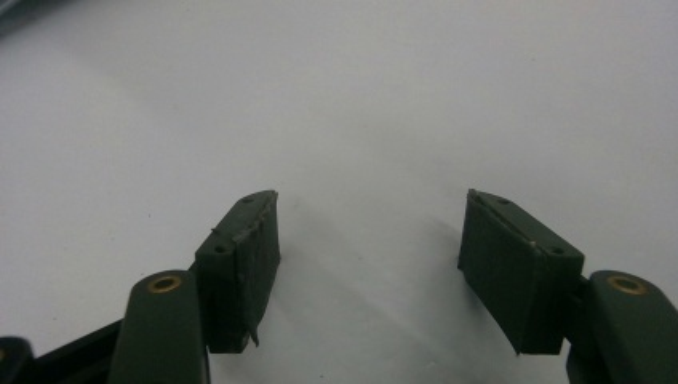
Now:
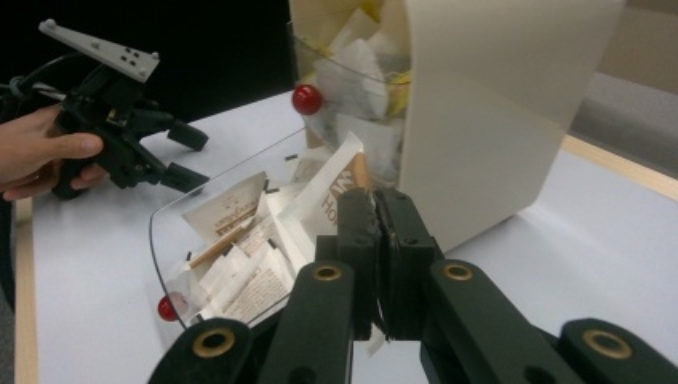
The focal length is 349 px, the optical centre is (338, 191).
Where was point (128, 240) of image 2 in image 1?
out of view
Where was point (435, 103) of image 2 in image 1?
out of view
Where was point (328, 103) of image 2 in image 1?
out of view
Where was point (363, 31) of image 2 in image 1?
out of view
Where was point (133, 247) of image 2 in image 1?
out of view
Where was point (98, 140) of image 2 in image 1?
out of view
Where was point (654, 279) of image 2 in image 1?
out of view
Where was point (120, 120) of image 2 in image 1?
out of view
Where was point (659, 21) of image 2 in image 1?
out of view
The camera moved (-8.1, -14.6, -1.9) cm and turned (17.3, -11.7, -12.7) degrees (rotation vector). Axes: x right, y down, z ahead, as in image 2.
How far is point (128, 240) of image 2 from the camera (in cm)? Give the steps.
Same point in image 1: out of view, so can't triangulate
Depth by eye: about 30.1 cm
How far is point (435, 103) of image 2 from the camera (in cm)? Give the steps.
Same point in image 1: out of view, so can't triangulate
Depth by eye: about 16.1 cm
